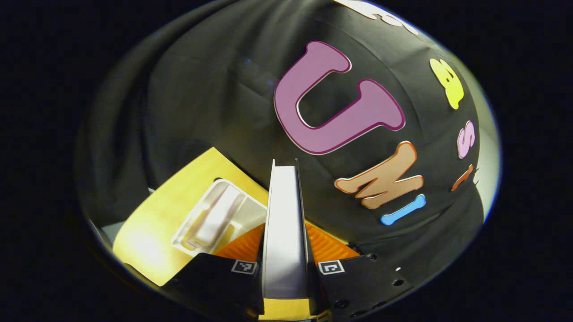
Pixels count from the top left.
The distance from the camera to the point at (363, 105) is 9 inches.
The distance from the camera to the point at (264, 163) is 18 inches.
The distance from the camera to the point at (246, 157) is 18 inches.
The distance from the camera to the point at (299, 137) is 14 inches.
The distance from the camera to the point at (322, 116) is 12 inches.
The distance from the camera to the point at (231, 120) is 15 inches.
